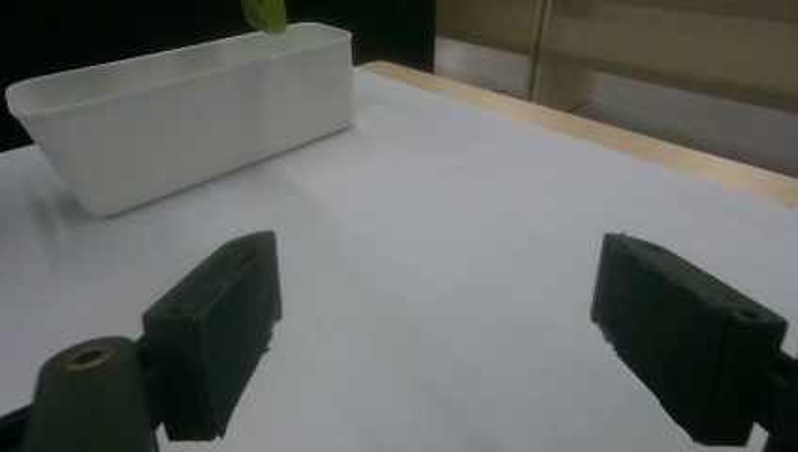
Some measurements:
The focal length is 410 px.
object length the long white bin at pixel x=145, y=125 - 25.6 cm
